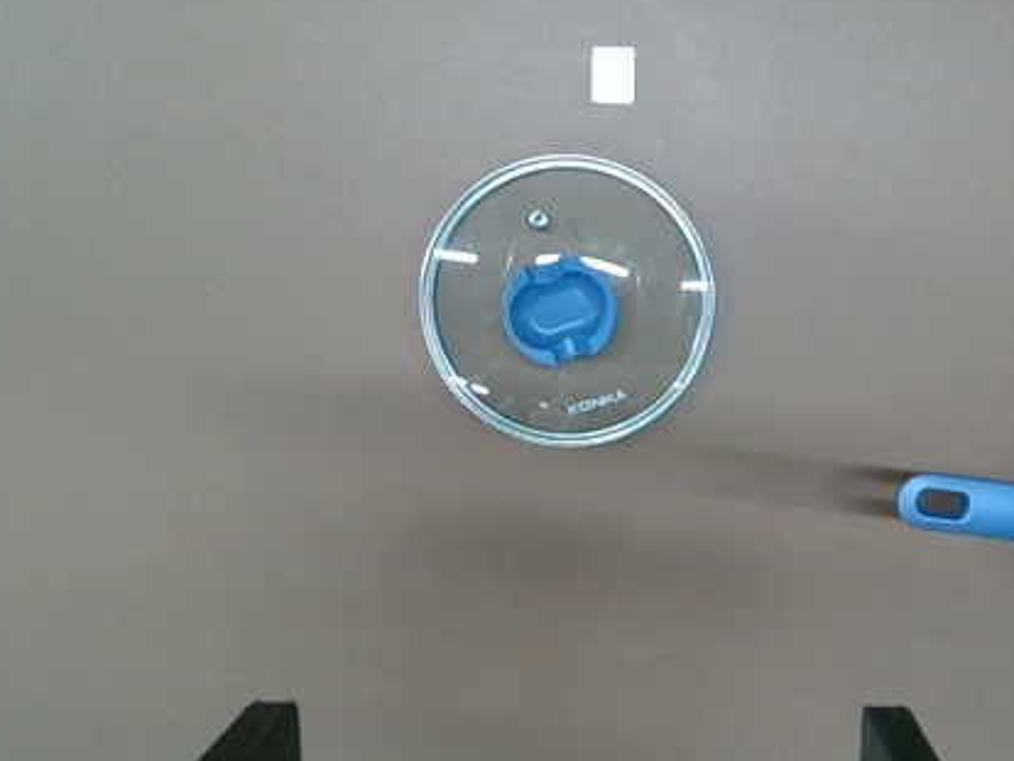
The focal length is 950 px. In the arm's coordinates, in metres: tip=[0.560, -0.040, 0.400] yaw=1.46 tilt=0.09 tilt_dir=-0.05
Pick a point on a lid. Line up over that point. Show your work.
Lid: at (571, 302)
Spot straight below the gripper: (623, 347)
Offset right in the picture ≈ -0.026 m
Offset up in the picture ≈ 0.032 m
Picture right, in the arm's axes = (cos(yaw), sin(yaw)) = (cos(1.46), sin(1.46)) = (0.111, 0.994)
Picture up, in the arm's axes = (-sin(yaw), cos(yaw)) = (-0.994, 0.111)
Move = offset right × picture right + offset up × picture up = -0.026 × (0.111, 0.994) + 0.032 × (-0.994, 0.111) = (-0.035, -0.022) m
Target = tip + move = (0.560, -0.040) + (-0.035, -0.022) = (0.525, -0.062) m
Length of the move = √((-0.035)² + (-0.022)²) = 0.041 m
Lined up before the move (within 0.02 m)? 0.041 ≥ 0.02, so no
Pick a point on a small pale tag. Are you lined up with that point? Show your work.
Small pale tag: at (615, 74)
Spot straight below the gripper: (623, 347)
Offset right in the picture ≈ 0.000 m
Offset up in the picture ≈ 0.157 m
Picture right, in the arm's axes = (cos(yaw), sin(yaw)) = (cos(1.46), sin(1.46)) = (0.111, 0.994)
Picture up, in the arm's axes = (-sin(yaw), cos(yaw)) = (-0.994, 0.111)
Move = offset right × picture right + offset up × picture up = 0.000 × (0.111, 0.994) + 0.157 × (-0.994, 0.111) = (-0.156, 0.017) m
Target = tip + move = (0.560, -0.040) + (-0.156, 0.017) = (0.404, -0.023) m
Length of the move = √((-0.156)² + 0.017²) = 0.157 m
Lined up (within 0.02 m)? 0.157 ≥ 0.02, so no
